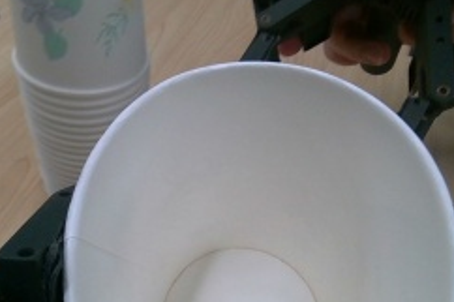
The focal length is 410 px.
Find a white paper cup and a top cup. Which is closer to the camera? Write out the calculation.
White paper cup: at (263, 299), depth ≈ 12.0 cm
Top cup: at (77, 14), depth ≈ 17.6 cm
Depths: 12.0 < 17.6
Closer: white paper cup
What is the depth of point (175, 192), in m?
0.096
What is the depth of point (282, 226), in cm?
11.1
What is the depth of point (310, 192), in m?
0.095
